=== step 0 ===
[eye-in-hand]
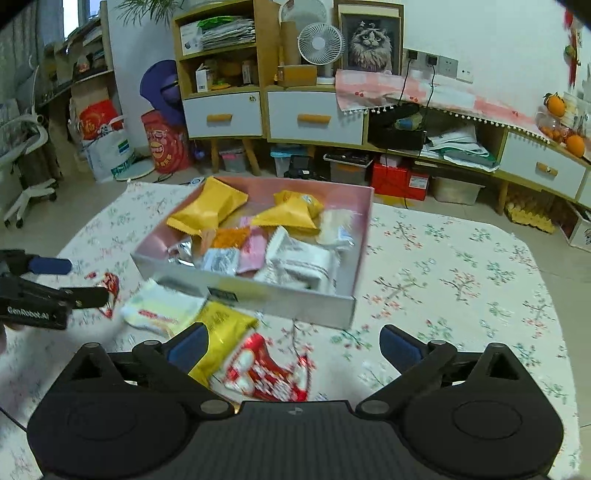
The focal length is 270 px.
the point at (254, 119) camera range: 38.5 inches
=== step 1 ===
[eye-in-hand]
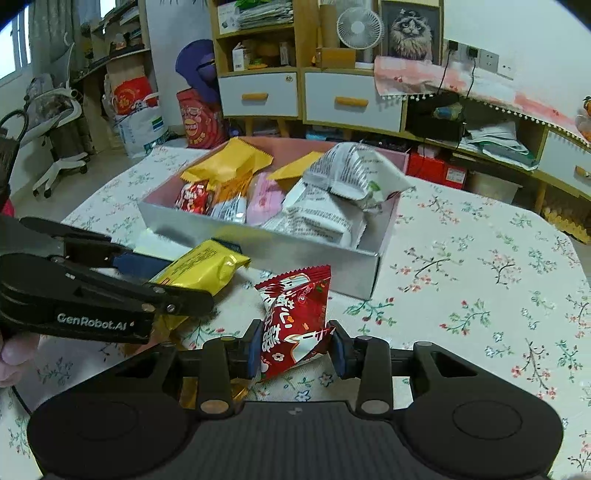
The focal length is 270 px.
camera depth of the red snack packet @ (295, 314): 5.1 inches
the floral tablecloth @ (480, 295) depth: 7.9 inches
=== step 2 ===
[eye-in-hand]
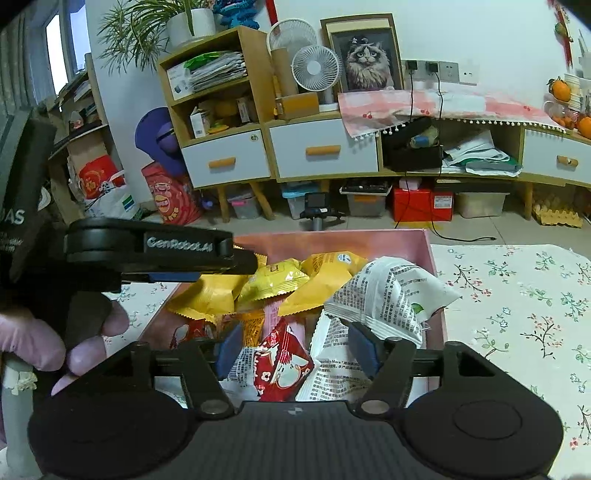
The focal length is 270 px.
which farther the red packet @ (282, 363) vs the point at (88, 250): The red packet @ (282, 363)
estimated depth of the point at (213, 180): 41.6 inches
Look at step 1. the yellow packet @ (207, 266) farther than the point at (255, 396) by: 1.2 inches
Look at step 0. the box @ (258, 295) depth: 9.7 inches
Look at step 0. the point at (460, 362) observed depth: 3.0 inches
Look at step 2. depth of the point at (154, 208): 61.9 inches
